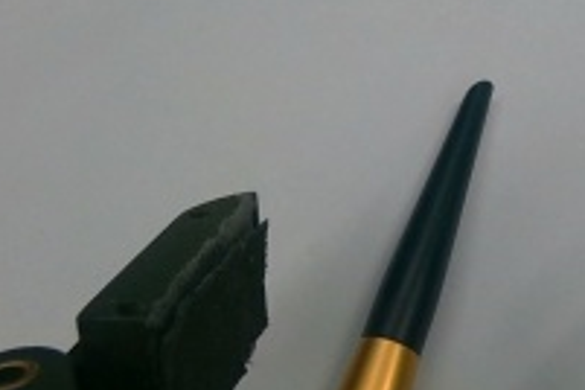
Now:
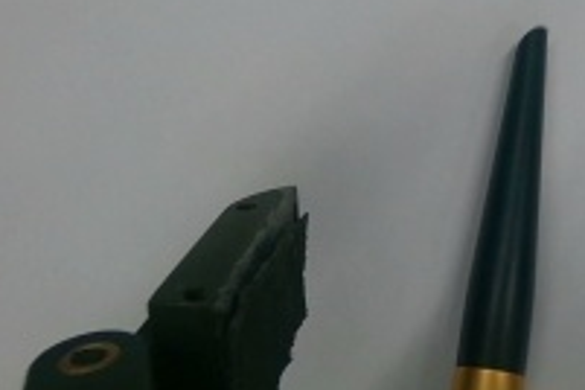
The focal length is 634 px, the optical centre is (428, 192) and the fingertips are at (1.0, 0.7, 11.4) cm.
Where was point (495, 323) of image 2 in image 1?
[401, 301]
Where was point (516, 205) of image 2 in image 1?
[439, 213]
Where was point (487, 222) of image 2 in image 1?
[411, 223]
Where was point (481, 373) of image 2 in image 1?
[380, 344]
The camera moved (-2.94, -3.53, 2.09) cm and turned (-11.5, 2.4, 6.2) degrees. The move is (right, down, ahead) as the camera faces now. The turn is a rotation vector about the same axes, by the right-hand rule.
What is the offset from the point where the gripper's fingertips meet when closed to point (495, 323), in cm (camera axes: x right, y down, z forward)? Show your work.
Same point in image 1: (401, 301)
Lens distortion: small
Corrected for the turn = (401, 301) rotated by (11.5, -2.4, -6.2) degrees = (380, 177)
Disparity in y = 177 - 323 = -146 px
Pixels from centre = 177 - 192 = -15 px
Depth = (focal length * move down - pixels from centre * move ahead) / disparity = (634 * (-3.53) - (-15) * 2.09) / (-146) = (-2238.02 - (-31.35)) / (-146) = -2206.67 / (-146) = 15.1 cm
Right of the camera = (x - centre x) * depth / focal length = (495 - 428) * 15.1 / 634 = 1.6 cm
Down from the camera = (y - centre y) * depth / focal length = (323 - 192) * 15.1 / 634 = 3.1 cm
From the fingertips = (right, down, depth) - fingertips = (1.6, 3.1, 15.1) - (1.0, 0.7, 11.4) = (0.6, 2.4, 3.7) cm
Is that point where the fingertips would close? no
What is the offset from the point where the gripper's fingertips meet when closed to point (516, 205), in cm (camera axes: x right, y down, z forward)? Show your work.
Same point in image 1: (439, 213)
Lens distortion: small
Corrected for the turn = (439, 213) rotated by (11.5, -2.4, -6.2) degrees = (408, 85)
Disparity in y = 85 - 205 = -120 px
Pixels from centre = 85 - 192 = -107 px
Depth = (focal length * move down - pixels from centre * move ahead) / disparity = (634 * (-3.53) - (-107) * 2.09) / (-120) = (-2238.02 - (-223.63)) / (-120) = -2014.39 / (-120) = 16.8 cm
Right of the camera = (x - centre x) * depth / focal length = (516 - 428) * 16.8 / 634 = 2.3 cm
Down from the camera = (y - centre y) * depth / focal length = (205 - 192) * 16.8 / 634 = 0.3 cm
From the fingertips = (right, down, depth) - fingertips = (2.3, 0.3, 16.8) - (1.0, 0.7, 11.4) = (1.3, -0.4, 5.4) cm
Is that point where the fingertips would close? no
